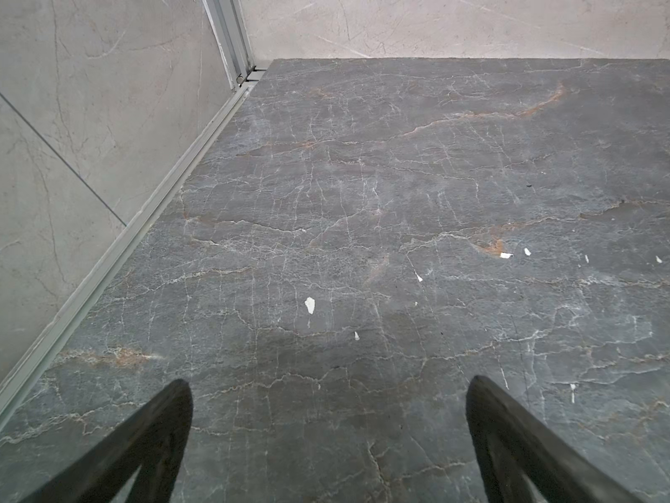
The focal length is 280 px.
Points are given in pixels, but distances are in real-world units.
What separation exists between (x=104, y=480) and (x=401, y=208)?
0.200 meters

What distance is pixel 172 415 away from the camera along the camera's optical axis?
86mm

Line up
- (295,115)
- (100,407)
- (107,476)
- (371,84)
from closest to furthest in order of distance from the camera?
1. (107,476)
2. (100,407)
3. (295,115)
4. (371,84)

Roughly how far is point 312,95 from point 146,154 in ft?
0.642

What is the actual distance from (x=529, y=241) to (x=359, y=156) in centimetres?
14.5

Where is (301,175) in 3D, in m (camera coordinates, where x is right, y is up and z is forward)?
(-0.030, 0.063, 0.245)

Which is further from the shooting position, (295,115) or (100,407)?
(295,115)

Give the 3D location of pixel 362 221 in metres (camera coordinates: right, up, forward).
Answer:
(0.020, 0.021, 0.211)

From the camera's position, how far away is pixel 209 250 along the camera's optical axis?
0.207 meters

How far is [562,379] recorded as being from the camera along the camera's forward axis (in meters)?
0.145

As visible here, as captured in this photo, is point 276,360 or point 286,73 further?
point 286,73

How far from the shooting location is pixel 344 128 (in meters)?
0.278

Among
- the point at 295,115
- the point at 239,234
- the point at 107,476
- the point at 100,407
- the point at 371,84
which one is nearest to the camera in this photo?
the point at 107,476

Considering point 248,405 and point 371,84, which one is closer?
point 248,405

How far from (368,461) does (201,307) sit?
127mm

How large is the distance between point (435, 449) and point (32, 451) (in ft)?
0.669

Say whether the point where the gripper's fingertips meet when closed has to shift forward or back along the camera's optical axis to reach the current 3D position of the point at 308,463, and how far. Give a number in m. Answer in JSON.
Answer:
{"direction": "forward", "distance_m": 0.038}

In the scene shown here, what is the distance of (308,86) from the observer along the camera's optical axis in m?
0.334

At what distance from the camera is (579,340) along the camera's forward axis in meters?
0.154

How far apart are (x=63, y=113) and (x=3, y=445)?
22.2 cm

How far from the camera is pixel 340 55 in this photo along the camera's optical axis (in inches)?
15.11

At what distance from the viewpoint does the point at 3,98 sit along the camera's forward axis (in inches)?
7.41

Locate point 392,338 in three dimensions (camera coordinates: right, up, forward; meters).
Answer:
(0.032, -0.046, 0.163)

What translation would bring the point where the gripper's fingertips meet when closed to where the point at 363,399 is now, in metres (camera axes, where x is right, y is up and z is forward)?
(0.017, -0.023, 0.051)

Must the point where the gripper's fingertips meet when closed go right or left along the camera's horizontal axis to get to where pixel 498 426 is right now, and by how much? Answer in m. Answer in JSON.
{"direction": "right", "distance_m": 0.048}

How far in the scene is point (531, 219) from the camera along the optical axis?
20.0 cm

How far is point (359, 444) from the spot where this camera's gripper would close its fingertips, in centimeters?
5.7
